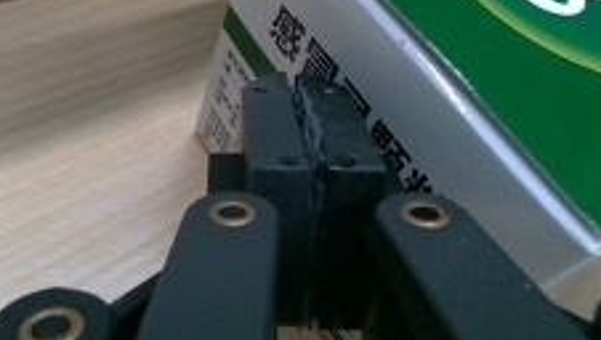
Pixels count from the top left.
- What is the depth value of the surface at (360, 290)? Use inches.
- It's 3.4 inches away.
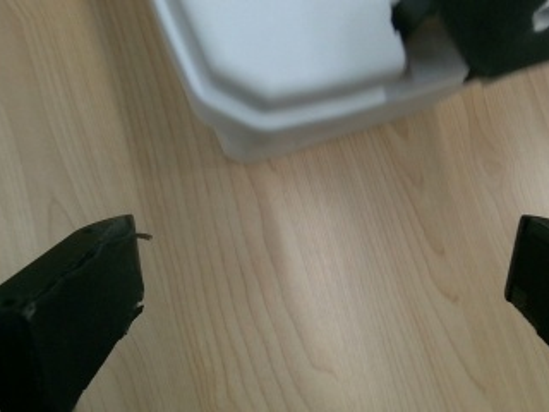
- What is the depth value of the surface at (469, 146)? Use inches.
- It's 10.1 inches away.
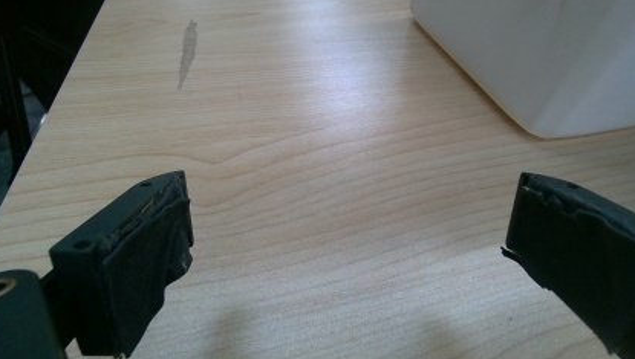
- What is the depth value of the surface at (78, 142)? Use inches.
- It's 6.7 inches away.
